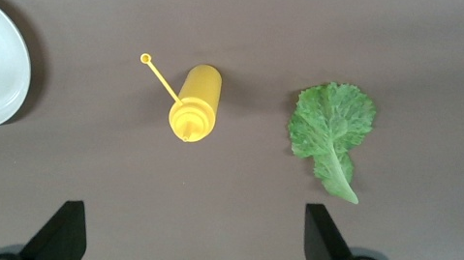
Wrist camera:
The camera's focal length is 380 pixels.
How far into the scene is the green lettuce leaf near x=333, y=115, counting from the camera? Report lengths in inches. Roughly is fine. Leave out the unit.
=> 19
Is the yellow squeeze bottle near x=194, y=110 less than 20 inches away from the gripper tips or not?
=> Yes.
In this picture, the green lettuce leaf near x=333, y=115 is left of the gripper or right?
=> right
